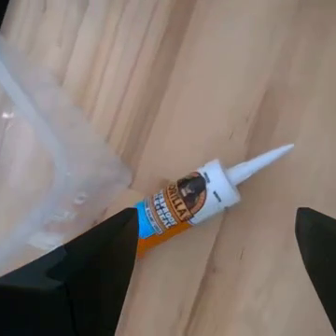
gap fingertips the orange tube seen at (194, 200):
18 cm
